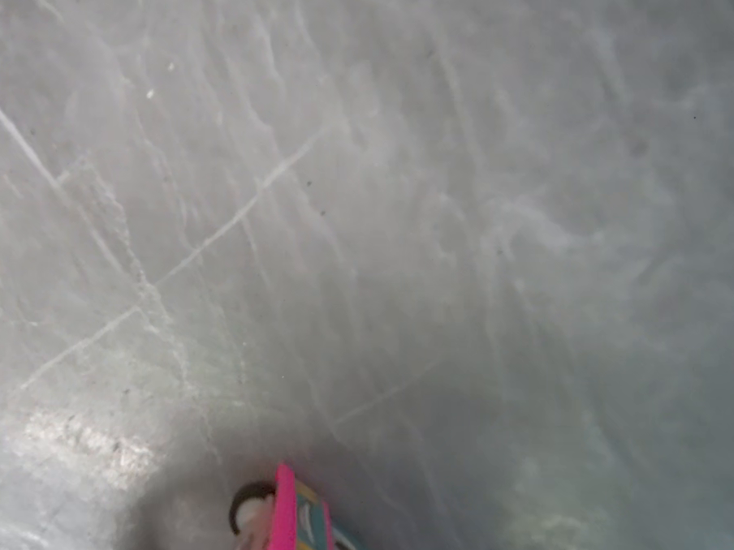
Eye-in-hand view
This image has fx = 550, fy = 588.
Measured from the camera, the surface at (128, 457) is 10 centimeters away.
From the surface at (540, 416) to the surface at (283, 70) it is 7 centimeters.
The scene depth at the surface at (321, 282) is 10 centimeters.
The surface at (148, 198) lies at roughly 10 centimeters from the camera.
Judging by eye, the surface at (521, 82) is 10 centimeters from the camera.
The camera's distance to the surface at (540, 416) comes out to 10 centimeters.
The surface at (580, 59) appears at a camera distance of 10 centimeters.
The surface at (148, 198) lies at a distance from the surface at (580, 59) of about 8 centimeters.
